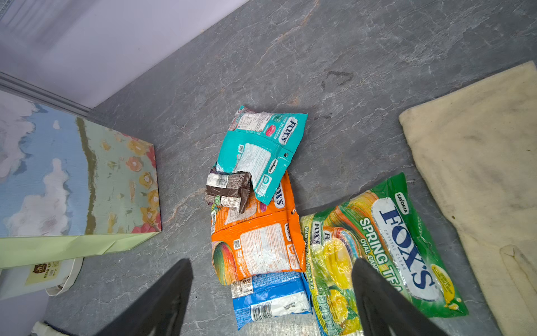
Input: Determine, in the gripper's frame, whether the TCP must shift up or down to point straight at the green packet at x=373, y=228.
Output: down
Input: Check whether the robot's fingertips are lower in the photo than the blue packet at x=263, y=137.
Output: yes
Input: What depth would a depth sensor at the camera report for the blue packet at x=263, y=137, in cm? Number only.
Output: 27
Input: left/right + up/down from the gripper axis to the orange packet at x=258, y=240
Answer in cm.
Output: left: 2 / down: 12
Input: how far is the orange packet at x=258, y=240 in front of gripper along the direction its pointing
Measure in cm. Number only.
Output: 12
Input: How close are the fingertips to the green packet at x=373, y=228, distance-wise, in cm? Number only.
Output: 16
